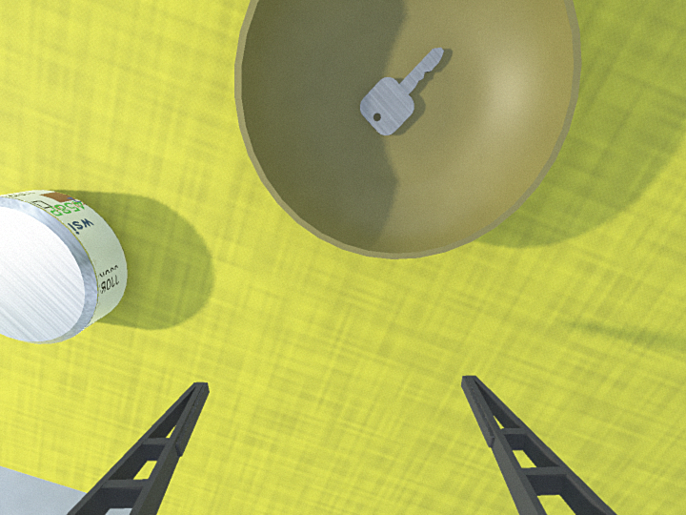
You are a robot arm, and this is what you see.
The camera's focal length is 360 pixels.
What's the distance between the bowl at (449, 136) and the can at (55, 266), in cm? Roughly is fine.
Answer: Close to 22 cm.
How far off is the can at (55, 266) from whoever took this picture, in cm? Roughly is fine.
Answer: I'd say 19 cm.
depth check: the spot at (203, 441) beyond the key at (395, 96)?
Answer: Yep.
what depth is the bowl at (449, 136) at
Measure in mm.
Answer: About 188 mm.
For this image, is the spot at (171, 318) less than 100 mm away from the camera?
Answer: Nope.
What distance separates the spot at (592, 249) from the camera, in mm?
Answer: That's 206 mm.
